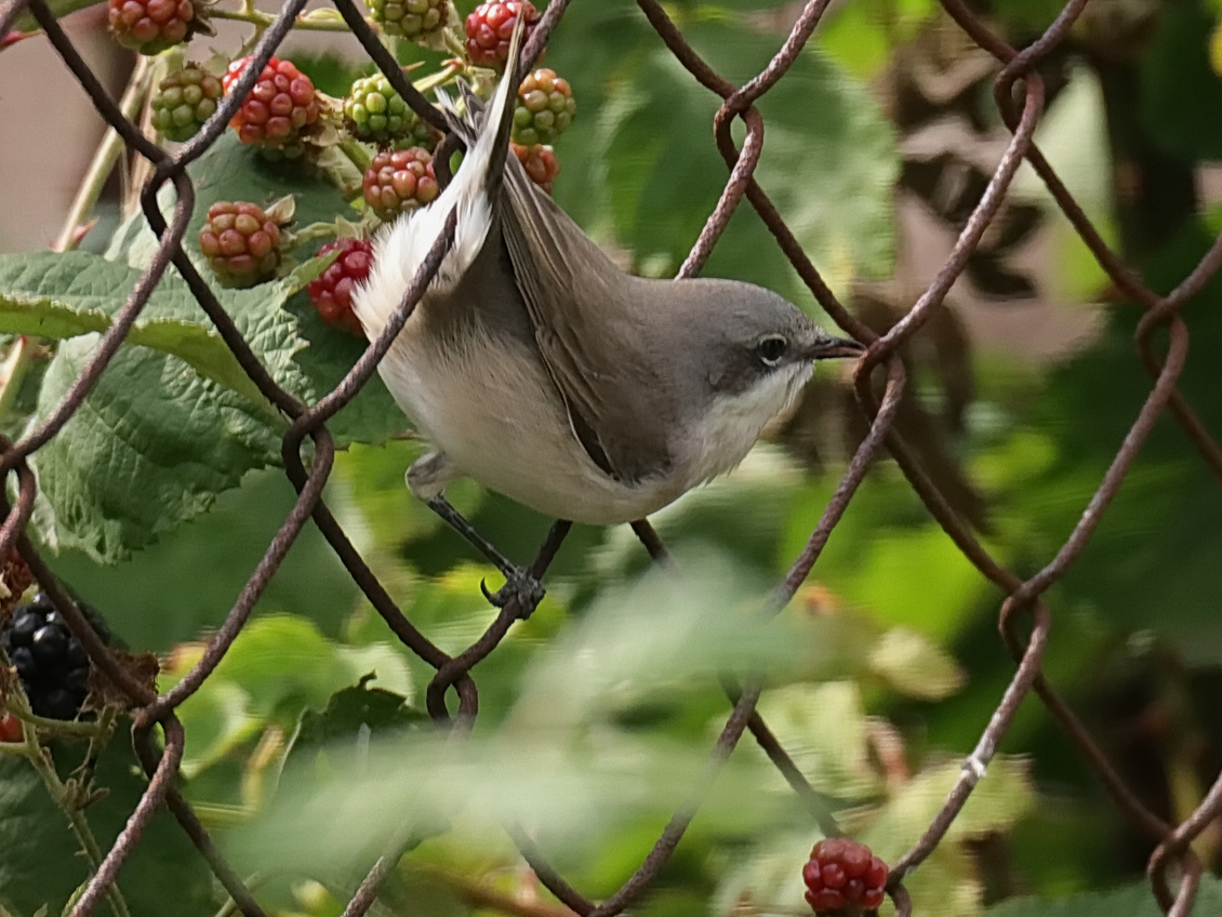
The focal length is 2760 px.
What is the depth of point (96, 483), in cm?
38.4
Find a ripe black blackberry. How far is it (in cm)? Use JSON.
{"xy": [48, 660], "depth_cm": 38.7}
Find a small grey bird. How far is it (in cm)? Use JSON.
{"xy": [570, 350], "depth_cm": 43.0}
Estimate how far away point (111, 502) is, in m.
0.383
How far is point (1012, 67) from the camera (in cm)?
43.6
